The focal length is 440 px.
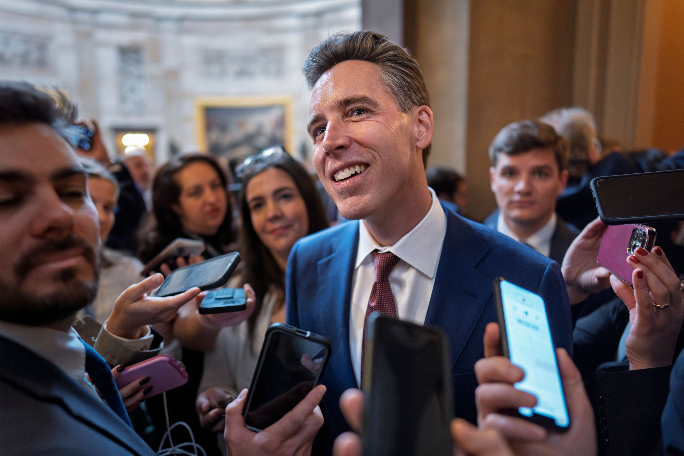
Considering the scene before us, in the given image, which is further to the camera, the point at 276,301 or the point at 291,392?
the point at 276,301

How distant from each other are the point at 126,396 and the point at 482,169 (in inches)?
149

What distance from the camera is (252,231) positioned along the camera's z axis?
252 centimetres

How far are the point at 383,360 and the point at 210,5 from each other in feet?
51.8

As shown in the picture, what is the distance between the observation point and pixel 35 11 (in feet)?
39.7

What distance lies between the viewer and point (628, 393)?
1.20 meters

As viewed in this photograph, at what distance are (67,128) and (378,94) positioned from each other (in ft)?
2.95

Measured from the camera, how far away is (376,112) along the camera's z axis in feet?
4.63

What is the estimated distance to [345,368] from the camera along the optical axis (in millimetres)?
1466

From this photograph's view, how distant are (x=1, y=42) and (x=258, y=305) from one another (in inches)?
546

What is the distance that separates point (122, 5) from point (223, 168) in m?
13.0

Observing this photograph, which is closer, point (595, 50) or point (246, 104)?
point (595, 50)

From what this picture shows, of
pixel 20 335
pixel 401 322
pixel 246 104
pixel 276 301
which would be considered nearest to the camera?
pixel 401 322

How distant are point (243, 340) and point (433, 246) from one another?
1114 millimetres

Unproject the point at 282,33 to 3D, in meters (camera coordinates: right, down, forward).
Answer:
(-1.93, -6.31, 14.24)

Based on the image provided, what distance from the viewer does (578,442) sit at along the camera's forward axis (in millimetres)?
792

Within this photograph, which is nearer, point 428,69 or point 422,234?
point 422,234

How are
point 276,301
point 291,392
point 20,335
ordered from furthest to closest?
point 276,301 → point 291,392 → point 20,335

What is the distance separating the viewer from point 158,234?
2.90 meters

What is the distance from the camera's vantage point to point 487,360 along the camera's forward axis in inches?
31.4

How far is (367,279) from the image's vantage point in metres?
1.60

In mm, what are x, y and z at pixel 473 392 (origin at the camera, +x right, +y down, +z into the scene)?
(388, 486, 1295)

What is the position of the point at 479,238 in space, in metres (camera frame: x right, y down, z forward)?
(0.47, 0.03, 1.50)
